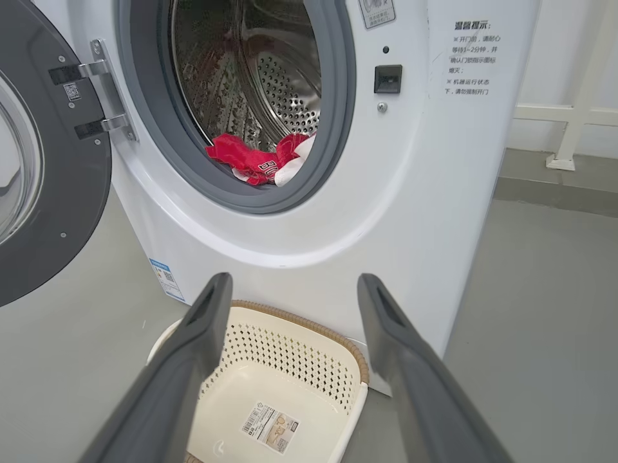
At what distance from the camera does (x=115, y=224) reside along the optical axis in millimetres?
1013

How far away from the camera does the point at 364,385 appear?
37.5 centimetres

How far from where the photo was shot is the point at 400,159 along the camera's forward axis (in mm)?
289

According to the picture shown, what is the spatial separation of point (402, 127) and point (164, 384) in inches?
10.62

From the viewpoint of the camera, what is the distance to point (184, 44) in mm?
445

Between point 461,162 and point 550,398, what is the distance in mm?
435

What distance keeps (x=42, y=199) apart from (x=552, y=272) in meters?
0.913

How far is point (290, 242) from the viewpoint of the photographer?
420mm

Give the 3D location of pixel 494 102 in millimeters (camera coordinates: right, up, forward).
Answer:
(126, 88, 223)

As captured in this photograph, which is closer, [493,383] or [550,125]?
[493,383]

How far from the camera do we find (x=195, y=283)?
1.937 ft

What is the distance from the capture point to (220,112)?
1.779ft

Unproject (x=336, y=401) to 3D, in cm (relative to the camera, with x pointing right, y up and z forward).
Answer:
(3.9, -25.4, 47.3)

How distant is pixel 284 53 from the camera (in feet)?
1.883

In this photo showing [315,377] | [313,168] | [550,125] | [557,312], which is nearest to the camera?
[313,168]

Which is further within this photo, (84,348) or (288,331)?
(84,348)

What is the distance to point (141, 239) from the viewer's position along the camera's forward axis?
599 millimetres

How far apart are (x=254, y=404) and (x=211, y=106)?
49.2cm

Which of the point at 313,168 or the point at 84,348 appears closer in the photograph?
the point at 313,168

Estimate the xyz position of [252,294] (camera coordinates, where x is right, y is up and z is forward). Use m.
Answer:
(-0.094, -0.102, 0.507)

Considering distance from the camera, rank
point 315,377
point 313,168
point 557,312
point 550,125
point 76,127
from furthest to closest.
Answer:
point 550,125 → point 557,312 → point 315,377 → point 76,127 → point 313,168

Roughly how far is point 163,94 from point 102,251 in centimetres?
67.8

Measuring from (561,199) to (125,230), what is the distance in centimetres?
124.7
